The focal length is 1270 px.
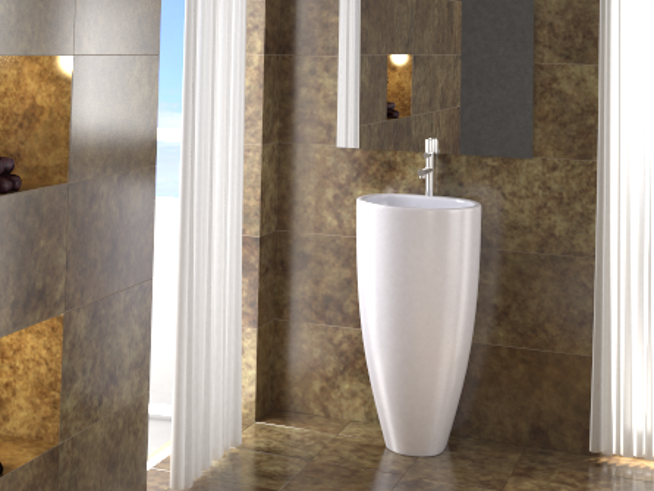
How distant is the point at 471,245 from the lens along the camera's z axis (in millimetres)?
4769

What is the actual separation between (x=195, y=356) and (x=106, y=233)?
761 millimetres

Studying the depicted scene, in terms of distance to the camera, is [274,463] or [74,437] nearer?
[74,437]

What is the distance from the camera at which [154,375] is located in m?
5.25

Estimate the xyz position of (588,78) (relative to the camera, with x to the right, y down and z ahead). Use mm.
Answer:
(981, -627, 4850)

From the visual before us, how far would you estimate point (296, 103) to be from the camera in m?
5.20

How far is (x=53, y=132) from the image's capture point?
3.54 metres

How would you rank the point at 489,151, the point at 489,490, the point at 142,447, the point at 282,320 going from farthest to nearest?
the point at 282,320
the point at 489,151
the point at 489,490
the point at 142,447

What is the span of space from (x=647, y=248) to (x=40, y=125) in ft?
7.85

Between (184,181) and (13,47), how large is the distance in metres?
1.14

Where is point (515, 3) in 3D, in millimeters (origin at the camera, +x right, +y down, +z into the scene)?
(728, -919, 4877)

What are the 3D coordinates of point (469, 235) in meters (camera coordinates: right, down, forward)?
(0.51, -0.05, 4.75)

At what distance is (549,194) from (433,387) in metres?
0.84

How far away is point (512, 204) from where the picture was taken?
16.4ft

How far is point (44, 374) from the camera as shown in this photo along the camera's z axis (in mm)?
3645

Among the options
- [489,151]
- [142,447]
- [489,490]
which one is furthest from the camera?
[489,151]

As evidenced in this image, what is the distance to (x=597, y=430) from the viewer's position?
4.98 m

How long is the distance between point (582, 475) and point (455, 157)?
119cm

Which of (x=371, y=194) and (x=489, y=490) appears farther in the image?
(x=371, y=194)

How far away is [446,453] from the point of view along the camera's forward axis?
16.3ft

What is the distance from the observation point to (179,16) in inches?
198

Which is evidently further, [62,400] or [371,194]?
[371,194]

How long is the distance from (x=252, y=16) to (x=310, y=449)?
1.63 metres
